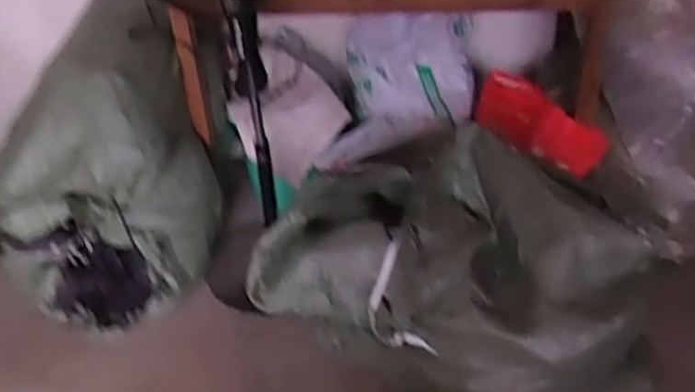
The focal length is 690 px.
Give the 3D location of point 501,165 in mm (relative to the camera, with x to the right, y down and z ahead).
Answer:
(286, -56, 1288)

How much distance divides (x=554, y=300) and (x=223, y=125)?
1.143 metres

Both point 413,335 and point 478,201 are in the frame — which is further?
point 478,201

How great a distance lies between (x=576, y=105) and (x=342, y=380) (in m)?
0.949

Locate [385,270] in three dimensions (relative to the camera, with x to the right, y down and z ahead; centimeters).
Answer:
(6.9, 13.5, 124.3)

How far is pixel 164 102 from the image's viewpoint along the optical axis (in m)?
1.639

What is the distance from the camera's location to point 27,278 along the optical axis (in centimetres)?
165.8

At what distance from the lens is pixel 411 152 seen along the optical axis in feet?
4.871

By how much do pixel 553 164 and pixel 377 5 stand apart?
584mm

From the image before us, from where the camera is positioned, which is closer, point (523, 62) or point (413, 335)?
point (413, 335)

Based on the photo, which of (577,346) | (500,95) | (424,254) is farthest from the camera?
(500,95)

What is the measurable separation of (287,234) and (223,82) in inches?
28.49

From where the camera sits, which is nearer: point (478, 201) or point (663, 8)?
point (478, 201)

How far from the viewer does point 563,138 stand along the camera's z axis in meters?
1.727

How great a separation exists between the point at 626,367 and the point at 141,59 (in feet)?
3.914

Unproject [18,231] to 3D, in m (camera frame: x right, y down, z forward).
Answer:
(-0.704, 0.076, 1.458)

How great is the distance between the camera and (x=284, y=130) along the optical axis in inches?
74.91

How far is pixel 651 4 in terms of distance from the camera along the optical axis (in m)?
1.689

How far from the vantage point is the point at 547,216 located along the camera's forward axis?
120.5 cm

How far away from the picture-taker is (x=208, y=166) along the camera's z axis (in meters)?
1.838

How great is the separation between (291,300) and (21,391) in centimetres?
68.6

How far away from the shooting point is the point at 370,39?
6.362ft

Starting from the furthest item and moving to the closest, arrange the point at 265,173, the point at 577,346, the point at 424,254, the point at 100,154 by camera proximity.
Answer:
the point at 265,173
the point at 100,154
the point at 424,254
the point at 577,346
